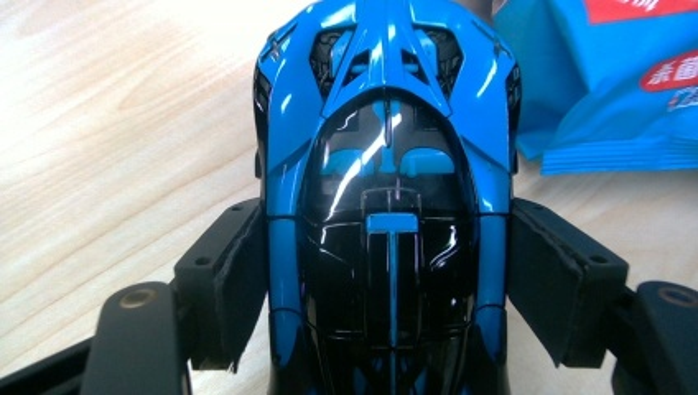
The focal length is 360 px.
1. Is the surface at (534, 139) at less than 0.2 metres from the camera? Write 1 for yes and 0 for no.
1
2. From the camera's point of view, which is nearer: the surface at (359, 35) or the surface at (231, 51)?
The surface at (359, 35)
3. Say the depth of the surface at (659, 354).
Around 0.051 metres
4. how about the surface at (242, 208), is it farther than 0.2 metres from the camera
Write 1 for yes and 0 for no.
0
5. Please determine how far apart the surface at (359, 35) and the surface at (242, 208) are.
Around 0.050 metres
